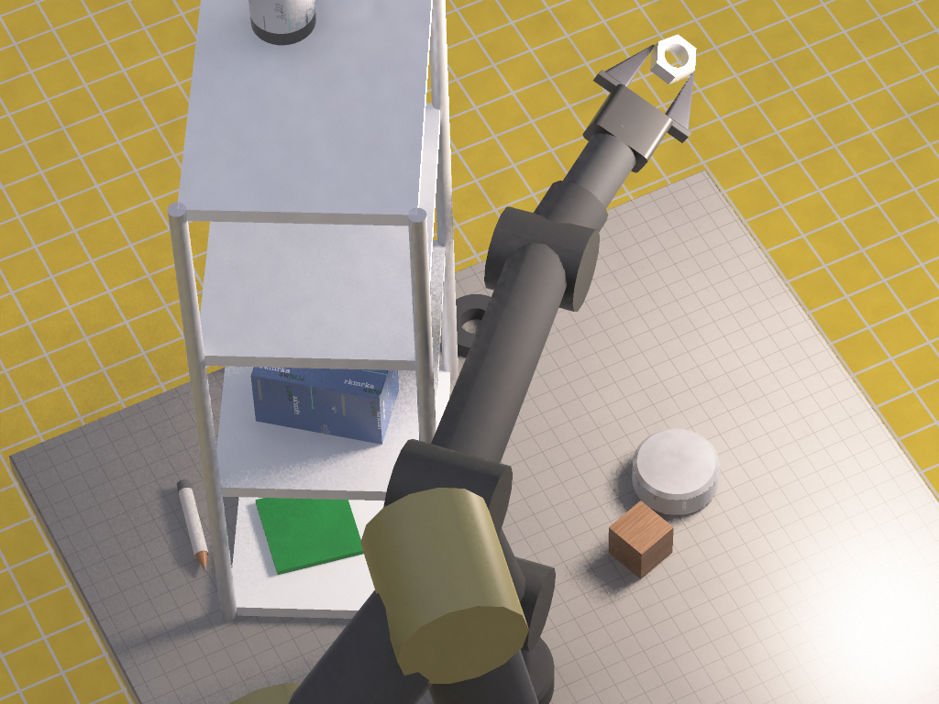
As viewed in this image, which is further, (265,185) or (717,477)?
(717,477)

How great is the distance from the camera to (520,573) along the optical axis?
3.374 metres

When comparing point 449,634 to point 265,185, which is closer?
point 449,634

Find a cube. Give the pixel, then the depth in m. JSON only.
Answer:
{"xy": [640, 540], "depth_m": 3.616}

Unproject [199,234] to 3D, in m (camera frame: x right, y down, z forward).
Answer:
(-0.350, -0.153, 4.869)

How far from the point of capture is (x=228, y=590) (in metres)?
3.578

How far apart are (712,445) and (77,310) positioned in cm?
133.6

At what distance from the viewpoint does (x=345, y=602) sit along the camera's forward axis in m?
3.615

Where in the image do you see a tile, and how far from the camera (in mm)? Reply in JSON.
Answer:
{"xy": [308, 532], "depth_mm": 3657}

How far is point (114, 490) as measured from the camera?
12.190 feet

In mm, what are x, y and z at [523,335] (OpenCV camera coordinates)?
(47, -14, 3320)

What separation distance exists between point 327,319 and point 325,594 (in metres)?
0.410

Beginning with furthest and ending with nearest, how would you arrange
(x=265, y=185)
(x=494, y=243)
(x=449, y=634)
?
(x=494, y=243), (x=265, y=185), (x=449, y=634)

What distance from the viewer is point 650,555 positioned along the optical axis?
3.624m

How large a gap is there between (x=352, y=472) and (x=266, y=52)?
44.1 centimetres

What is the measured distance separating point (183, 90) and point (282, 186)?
1.906 metres

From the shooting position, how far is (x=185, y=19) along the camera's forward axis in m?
5.088

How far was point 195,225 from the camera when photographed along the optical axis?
16.004 ft

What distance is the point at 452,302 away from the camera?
3684 millimetres
